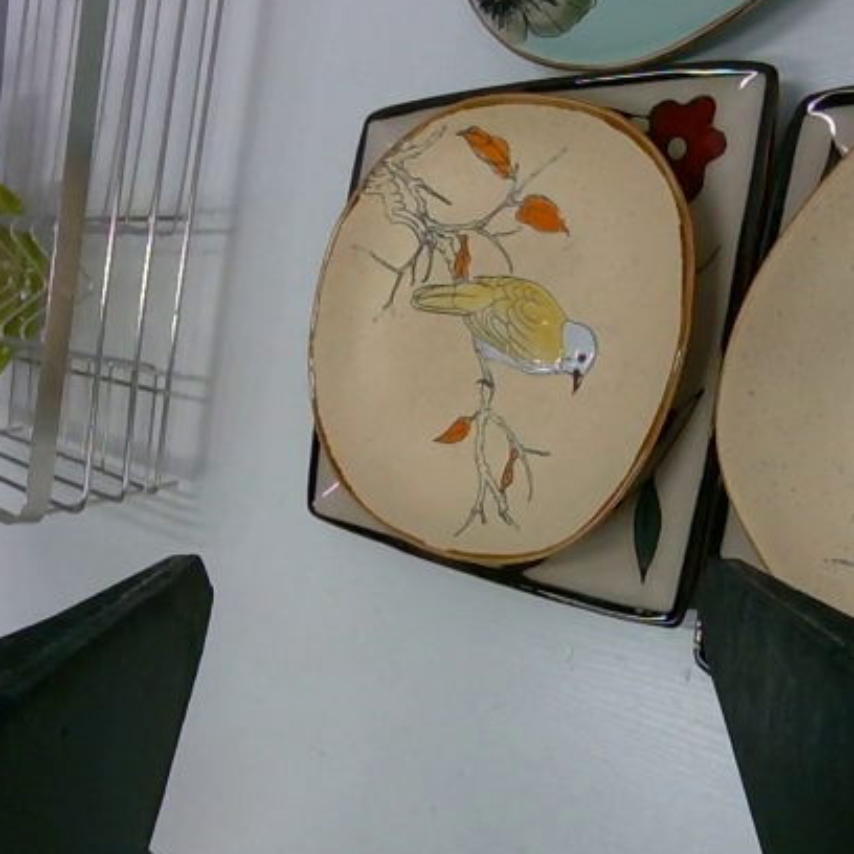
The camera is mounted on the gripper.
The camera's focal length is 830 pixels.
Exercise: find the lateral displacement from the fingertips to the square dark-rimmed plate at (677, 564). Looks like 3.3in right.
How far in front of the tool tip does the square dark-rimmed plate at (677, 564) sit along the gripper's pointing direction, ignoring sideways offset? Approx. 3.5in.
